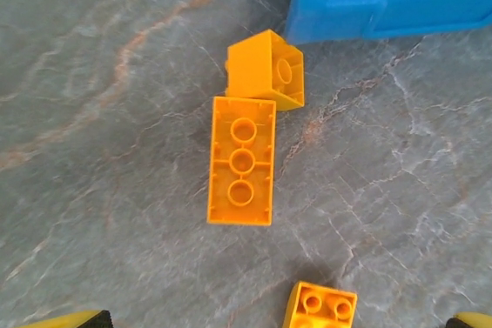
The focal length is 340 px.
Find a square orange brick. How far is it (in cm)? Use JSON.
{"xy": [266, 70], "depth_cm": 17.0}
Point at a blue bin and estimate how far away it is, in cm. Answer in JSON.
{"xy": [392, 13], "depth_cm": 16.4}
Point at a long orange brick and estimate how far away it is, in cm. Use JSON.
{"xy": [241, 161], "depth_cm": 17.5}
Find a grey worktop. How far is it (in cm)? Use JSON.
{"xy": [435, 165], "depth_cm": 20.7}
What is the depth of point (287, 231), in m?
0.195
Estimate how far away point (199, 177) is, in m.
0.191
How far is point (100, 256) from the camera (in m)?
0.183
